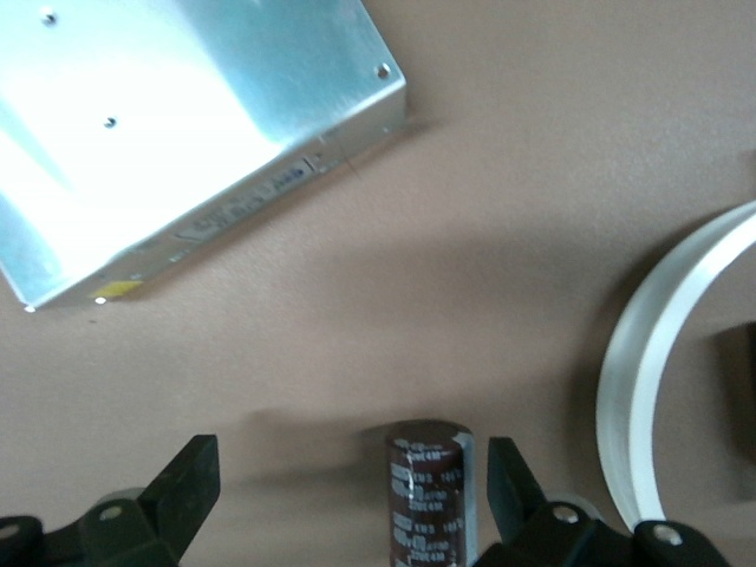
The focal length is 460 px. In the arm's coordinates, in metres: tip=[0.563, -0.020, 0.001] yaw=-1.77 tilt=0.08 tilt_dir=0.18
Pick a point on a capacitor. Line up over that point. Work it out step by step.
Capacitor: pixel (427, 491)
Spot straight below the gripper: (354, 454)
Gap right in the image ≈ 0.025 m
Gap up in the image ≈ -0.001 m
Image right, in the arm's axes = (cos(yaw), sin(yaw)) = (cos(-1.77), sin(-1.77)) = (-0.198, -0.980)
Image up, in the arm's axes = (-sin(yaw), cos(yaw)) = (0.980, -0.198)
Move = gap right × image right + gap up × image up = 0.025 × (-0.198, -0.980) + (-0.001) × (0.980, -0.198) = (-0.006, -0.024) m
New position = tip + move = (0.563, -0.020) + (-0.006, -0.024) = (0.557, -0.044) m
Distance to move = √((-0.006)² + (-0.024)²) = 0.025 m
Lined up to begin with (within 0.02 m)? 0.025 ≥ 0.02, so no
